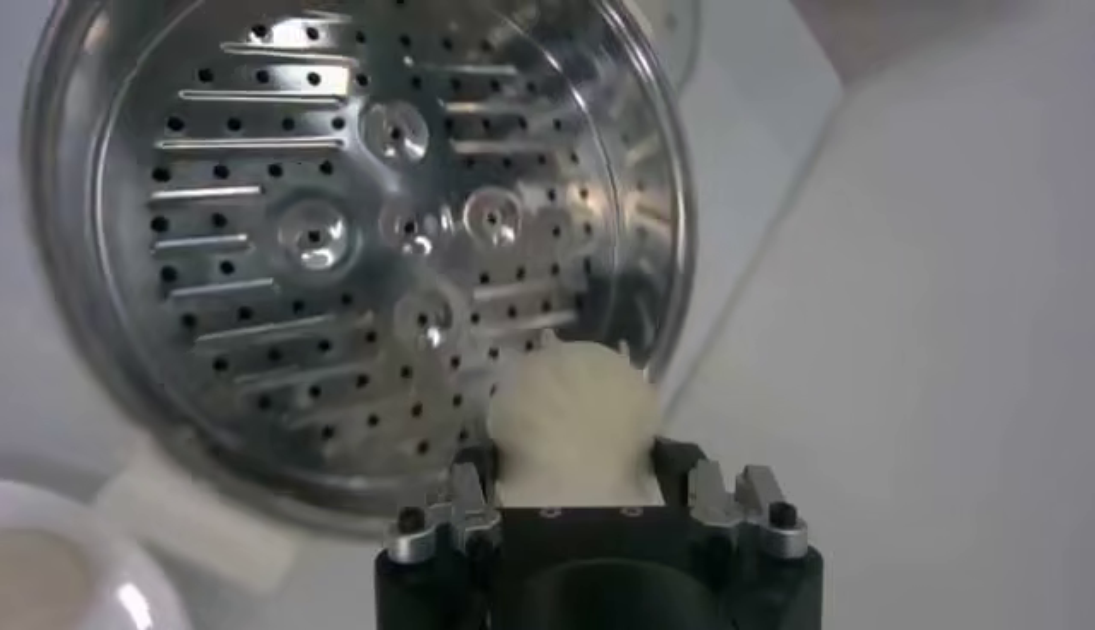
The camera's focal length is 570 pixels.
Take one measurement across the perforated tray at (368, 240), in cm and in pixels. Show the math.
Physical size ~ 31.0 cm
Opposite edges: (48, 266), (692, 266)
Size in the image = 692 - 48 = 644 px
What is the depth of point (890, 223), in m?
0.548
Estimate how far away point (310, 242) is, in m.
0.305
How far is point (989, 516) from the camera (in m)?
0.400
